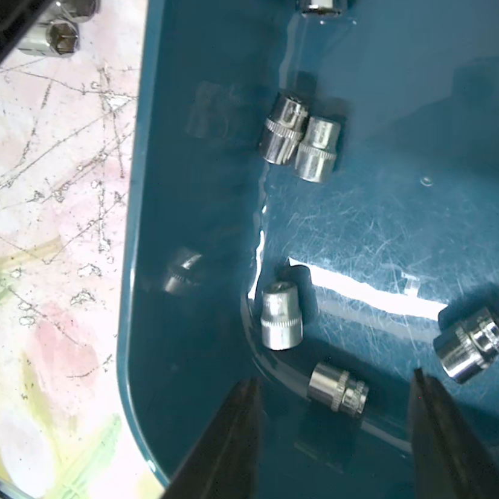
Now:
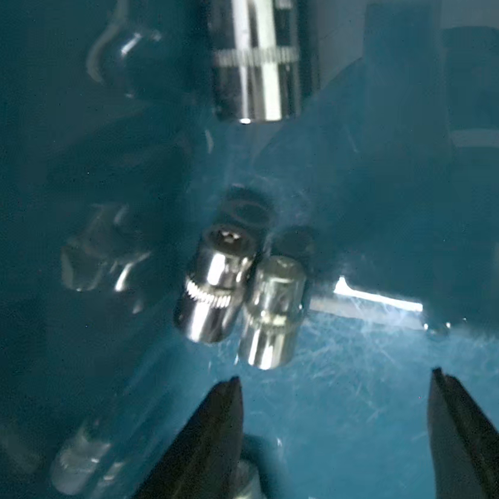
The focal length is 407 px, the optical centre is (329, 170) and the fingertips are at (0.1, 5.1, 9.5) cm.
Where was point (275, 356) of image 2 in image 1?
[319, 173]
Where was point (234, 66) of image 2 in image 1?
out of view
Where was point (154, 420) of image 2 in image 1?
[231, 238]
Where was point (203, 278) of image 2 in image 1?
[278, 116]
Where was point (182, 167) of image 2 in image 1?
[272, 47]
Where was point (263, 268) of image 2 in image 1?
[314, 117]
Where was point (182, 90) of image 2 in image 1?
out of view
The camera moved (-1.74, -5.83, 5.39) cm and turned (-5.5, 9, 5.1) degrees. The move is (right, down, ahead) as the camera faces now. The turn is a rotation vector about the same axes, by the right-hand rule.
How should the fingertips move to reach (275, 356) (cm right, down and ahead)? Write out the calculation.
Same point in image 1: (319, 173)
Lens distortion: small
With the camera's turn undone = (319, 173) rotated by (5.5, -9, -5.1) degrees = (253, 137)
Parallax in y = 137 - 356 = -219 px
Pixels from centre = 137 - 170 = -33 px
Depth = (focal length * move down - pixels from centre * move ahead) / parallax = (407 * (-5.83) - (-33) * 5.39) / (-219) = (-2372.81 - (-177.87)) / (-219) = -2194.94 / (-219) = 10.0 cm
Right of the camera ~ -1.3 cm
Down from the camera ~ 4.3 cm
From the fingertips = (right, down, depth) - fingertips = (-1.3, 4.3, 10.0) - (0.1, 5.1, 9.5) = (-1.4, -0.8, 0.5) cm
Between the fingers? maybe
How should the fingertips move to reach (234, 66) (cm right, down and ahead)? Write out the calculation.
Same point in image 1: out of view, so can't triangulate
Depth by eye ~ 8.5 cm
Right of the camera ~ -2.0 cm
Down from the camera ~ -2.0 cm
From the fingertips = (right, down, depth) - fingertips = (-2.0, -2.0, 8.5) - (0.1, 5.1, 9.5) = (-2.1, -7.1, -1.0) cm
Between the fingers? no
